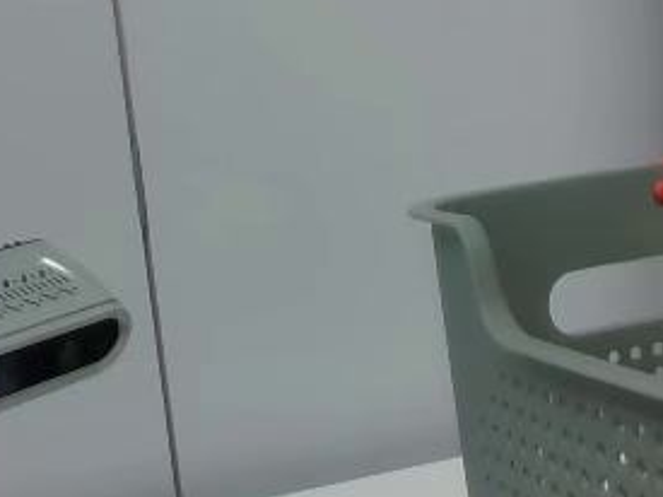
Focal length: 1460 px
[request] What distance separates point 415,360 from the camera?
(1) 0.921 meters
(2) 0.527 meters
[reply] (1)
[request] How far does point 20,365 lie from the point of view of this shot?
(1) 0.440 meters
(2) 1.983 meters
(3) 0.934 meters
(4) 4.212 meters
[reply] (1)
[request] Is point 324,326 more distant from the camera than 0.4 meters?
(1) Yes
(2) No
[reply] (1)
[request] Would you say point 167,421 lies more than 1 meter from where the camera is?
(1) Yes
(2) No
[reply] (2)
